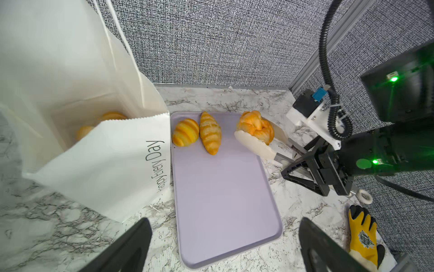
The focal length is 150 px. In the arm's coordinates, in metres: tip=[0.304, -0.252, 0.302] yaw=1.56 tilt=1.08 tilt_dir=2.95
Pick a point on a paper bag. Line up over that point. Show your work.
Paper bag: pixel (105, 160)
Spot straight below the gripper: (178, 242)
Gap right in the image ≈ -0.100 m
Gap up in the image ≈ 0.058 m
Image right, in the arm's axes = (cos(yaw), sin(yaw)) = (cos(1.56), sin(1.56)) = (0.011, 1.000)
Image up, in the arm's axes = (-sin(yaw), cos(yaw)) = (-1.000, 0.011)
Move = gap right * image right + gap up * image up = -0.100 * (0.011, 1.000) + 0.058 * (-1.000, 0.011) = (-0.059, -0.099) m
New position = tip + move = (0.304, -0.252) + (-0.059, -0.099) = (0.245, -0.351) m
Length of the move = sqrt((-0.059)^2 + (-0.099)^2) = 0.115 m
Lined up before the move (within 0.02 m)? 0.115 >= 0.02, so no
